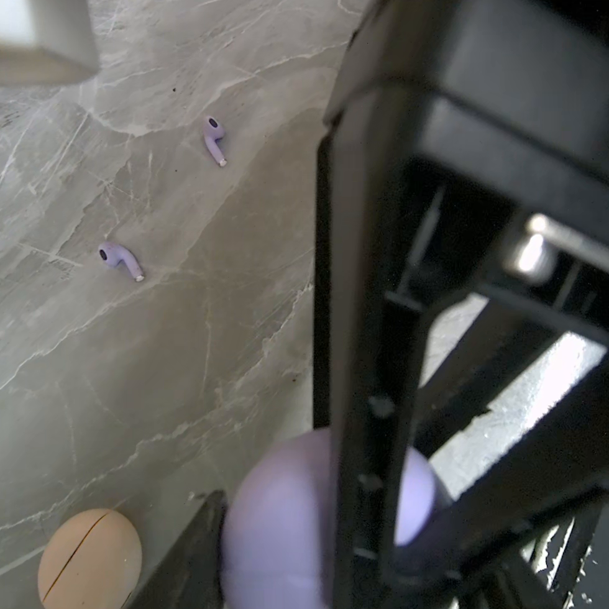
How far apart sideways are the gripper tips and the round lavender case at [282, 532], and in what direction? Left by 0.4in
